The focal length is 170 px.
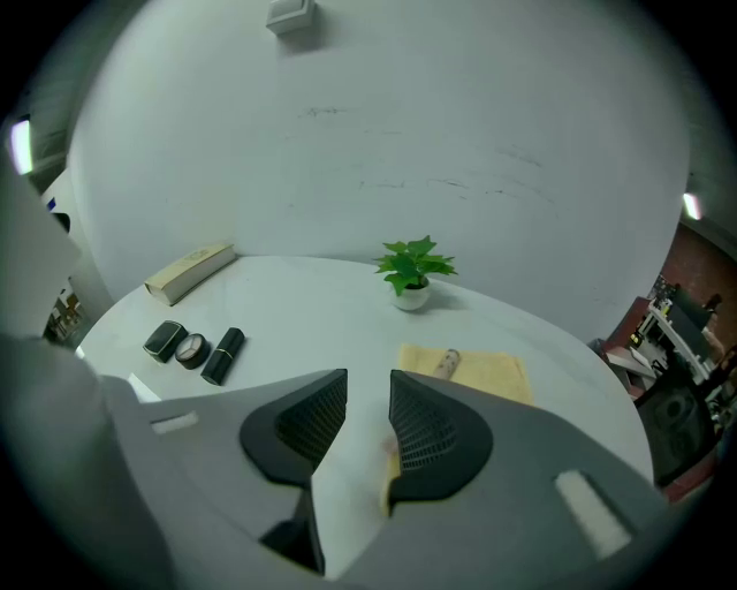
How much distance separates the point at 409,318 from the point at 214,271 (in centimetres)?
47.4

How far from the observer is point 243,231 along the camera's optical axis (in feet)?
1.295

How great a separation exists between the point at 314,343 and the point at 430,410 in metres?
0.171

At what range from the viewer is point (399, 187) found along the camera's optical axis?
1.045ft

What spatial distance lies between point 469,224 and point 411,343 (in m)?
0.304

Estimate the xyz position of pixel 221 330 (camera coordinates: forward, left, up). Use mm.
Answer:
(216, 225, -63)

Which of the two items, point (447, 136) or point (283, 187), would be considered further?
point (283, 187)

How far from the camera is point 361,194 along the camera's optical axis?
333mm

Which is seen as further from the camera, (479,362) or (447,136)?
(447,136)

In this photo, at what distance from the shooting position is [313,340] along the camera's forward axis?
8.38 inches

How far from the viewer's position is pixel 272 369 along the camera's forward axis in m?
0.175

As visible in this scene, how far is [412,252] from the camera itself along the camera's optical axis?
235 millimetres

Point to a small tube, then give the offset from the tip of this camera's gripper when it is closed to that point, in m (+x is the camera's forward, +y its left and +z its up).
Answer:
(448, 362), offset (0.067, -0.095, -0.028)

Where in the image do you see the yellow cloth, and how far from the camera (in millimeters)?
[495, 377], 159 millimeters

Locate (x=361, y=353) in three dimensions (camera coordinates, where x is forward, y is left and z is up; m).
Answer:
(0.199, 0.009, -0.077)

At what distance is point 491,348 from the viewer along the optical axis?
19.8 centimetres

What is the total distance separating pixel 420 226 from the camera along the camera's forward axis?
35.9 cm

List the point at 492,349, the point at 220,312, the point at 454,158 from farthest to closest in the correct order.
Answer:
the point at 454,158 → the point at 220,312 → the point at 492,349

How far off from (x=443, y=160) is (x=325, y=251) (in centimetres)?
32.7
